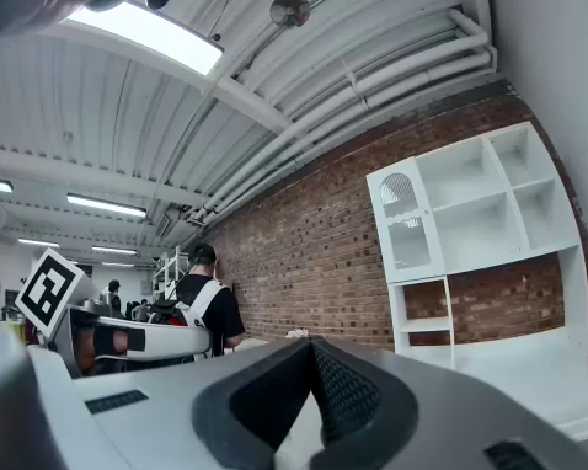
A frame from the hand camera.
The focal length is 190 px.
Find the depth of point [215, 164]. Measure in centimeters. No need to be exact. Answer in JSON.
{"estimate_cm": 228}
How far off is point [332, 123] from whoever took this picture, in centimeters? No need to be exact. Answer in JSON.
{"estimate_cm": 132}
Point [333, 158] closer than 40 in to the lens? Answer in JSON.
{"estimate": false}
